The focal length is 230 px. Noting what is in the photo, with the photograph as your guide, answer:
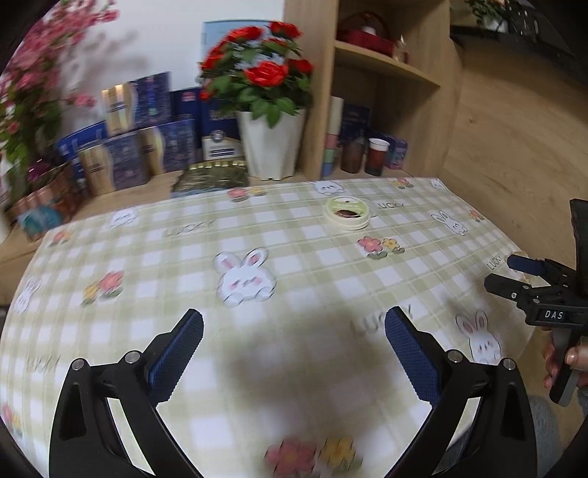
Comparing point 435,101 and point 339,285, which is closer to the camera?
point 339,285

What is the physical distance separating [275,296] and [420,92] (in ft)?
2.668

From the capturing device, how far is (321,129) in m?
0.495

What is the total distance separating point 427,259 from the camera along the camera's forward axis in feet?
1.107

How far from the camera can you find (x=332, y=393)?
0.178 metres

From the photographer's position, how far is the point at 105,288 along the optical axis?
240 mm

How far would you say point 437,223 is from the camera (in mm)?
435

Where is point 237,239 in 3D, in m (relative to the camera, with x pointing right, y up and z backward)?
(-0.084, 0.007, -0.343)

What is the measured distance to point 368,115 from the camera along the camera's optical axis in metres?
0.784

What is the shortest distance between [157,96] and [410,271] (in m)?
0.741

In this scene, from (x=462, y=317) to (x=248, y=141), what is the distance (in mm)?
574

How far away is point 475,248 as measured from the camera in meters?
0.377

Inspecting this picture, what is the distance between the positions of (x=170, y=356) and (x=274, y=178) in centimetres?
55.4

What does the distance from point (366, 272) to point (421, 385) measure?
0.253 m

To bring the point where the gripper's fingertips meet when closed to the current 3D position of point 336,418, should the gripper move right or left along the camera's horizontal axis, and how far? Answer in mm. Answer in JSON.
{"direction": "right", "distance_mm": 40}

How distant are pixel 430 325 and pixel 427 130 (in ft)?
2.238

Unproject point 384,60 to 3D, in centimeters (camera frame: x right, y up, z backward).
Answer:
(23.5, 46.8, -39.6)

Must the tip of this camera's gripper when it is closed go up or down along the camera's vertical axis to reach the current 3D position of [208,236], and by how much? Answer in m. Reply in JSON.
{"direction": "up", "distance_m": 0.047}

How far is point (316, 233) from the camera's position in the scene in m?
0.370

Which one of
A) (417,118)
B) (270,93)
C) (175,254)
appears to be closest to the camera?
(175,254)

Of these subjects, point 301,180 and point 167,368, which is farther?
point 301,180

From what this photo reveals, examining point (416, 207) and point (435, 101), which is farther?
point (435, 101)

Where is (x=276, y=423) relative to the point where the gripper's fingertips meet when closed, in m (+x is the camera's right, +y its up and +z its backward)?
(-0.014, -0.122, -0.023)

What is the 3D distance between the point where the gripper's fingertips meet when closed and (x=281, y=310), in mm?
129

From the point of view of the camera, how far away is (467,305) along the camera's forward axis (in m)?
0.260

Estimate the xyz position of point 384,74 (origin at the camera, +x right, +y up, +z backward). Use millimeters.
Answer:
(338, 627, -605)

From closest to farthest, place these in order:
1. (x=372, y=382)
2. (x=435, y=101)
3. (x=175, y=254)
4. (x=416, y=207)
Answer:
1. (x=372, y=382)
2. (x=175, y=254)
3. (x=416, y=207)
4. (x=435, y=101)
